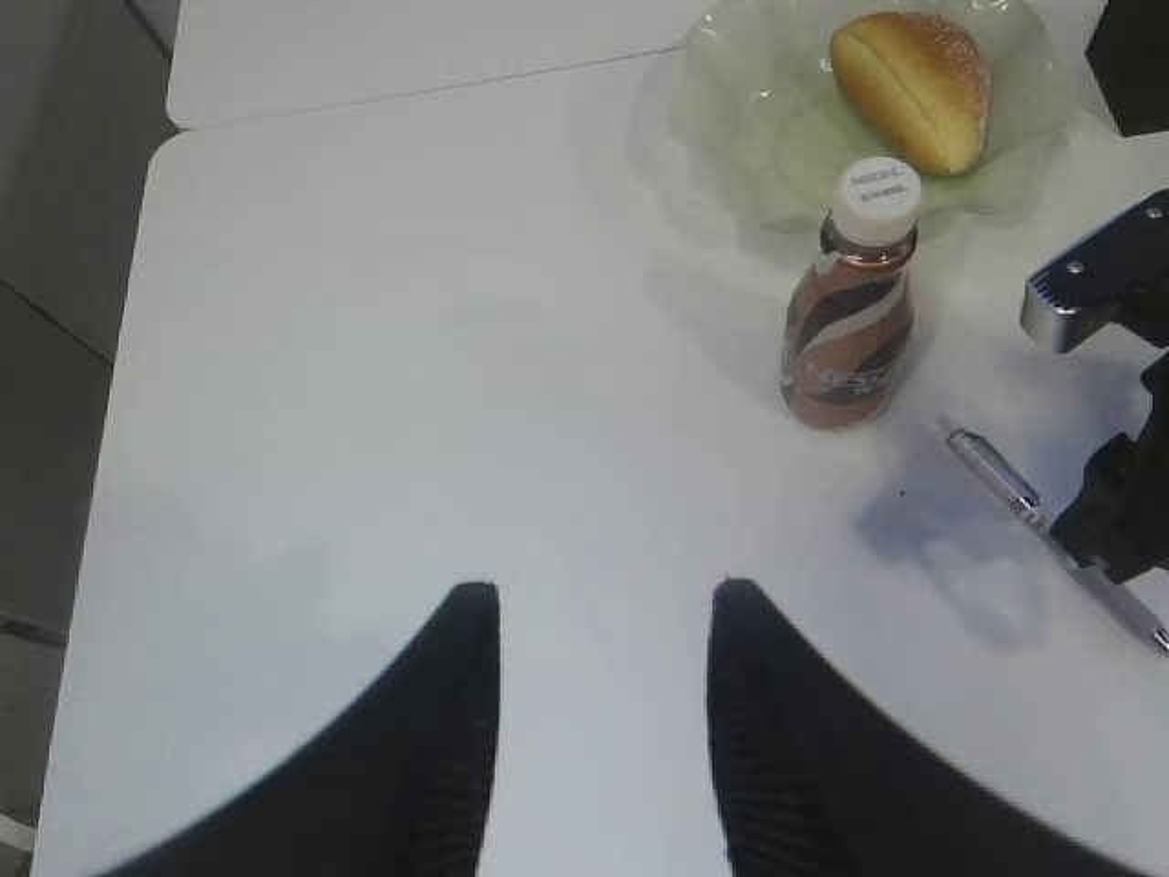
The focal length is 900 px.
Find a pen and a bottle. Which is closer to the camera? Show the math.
Pen: pixel (972, 448), depth ~ 44.9 cm
Bottle: pixel (850, 311), depth ~ 38.0 cm
Depths: 38.0 < 44.9
Answer: bottle
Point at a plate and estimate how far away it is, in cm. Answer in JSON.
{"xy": [760, 114], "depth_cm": 56.3}
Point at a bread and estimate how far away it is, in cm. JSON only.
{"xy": [910, 68], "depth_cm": 50.0}
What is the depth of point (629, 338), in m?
0.513
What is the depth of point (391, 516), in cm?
48.6
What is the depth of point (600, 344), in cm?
51.4
